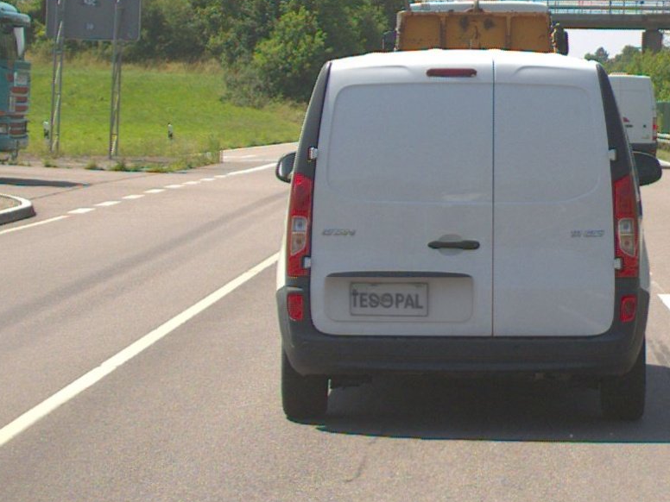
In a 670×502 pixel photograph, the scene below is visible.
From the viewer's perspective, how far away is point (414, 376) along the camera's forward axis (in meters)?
13.4

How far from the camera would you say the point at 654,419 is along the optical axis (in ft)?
44.6

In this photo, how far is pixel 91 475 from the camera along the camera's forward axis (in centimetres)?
1226

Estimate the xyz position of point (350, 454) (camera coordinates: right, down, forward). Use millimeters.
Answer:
(72, 890, 13071)

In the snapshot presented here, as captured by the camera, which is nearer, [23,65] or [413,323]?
[413,323]

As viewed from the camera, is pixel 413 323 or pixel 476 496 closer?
pixel 476 496

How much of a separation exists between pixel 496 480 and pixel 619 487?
498mm

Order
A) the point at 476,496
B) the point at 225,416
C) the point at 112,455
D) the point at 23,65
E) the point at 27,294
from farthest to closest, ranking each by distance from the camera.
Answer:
the point at 23,65 > the point at 27,294 > the point at 225,416 > the point at 112,455 > the point at 476,496

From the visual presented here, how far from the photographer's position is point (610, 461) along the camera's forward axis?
1288 centimetres

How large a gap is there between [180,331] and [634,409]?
661cm

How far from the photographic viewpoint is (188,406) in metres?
15.1

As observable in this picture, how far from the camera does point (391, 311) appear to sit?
1345 centimetres

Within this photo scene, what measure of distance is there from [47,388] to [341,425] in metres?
2.51

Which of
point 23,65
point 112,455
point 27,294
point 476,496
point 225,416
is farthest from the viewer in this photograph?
point 23,65

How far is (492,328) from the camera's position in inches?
527

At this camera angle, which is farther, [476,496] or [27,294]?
[27,294]

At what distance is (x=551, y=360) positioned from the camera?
13332mm

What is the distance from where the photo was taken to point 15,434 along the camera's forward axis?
13824 millimetres

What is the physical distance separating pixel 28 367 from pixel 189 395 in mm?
1926

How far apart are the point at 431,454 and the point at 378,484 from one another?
41.5 inches

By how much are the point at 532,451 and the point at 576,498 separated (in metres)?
1.56

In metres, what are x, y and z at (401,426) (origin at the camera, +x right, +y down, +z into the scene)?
(0.32, 0.83, 14.13)

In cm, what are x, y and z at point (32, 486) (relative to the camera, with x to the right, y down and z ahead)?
(-120, 93, 1187)
